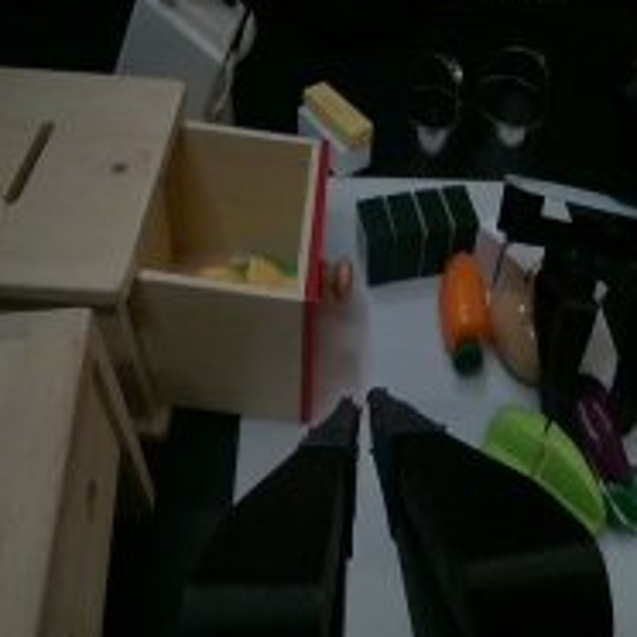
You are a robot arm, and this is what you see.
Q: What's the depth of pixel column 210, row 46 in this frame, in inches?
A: 15.7 in
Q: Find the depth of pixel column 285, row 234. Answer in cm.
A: 40.1 cm
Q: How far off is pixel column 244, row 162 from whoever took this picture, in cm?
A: 37.7 cm
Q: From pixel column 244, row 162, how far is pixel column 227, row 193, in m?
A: 0.023 m
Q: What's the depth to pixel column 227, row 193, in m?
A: 0.390 m
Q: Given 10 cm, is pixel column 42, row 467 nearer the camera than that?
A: no
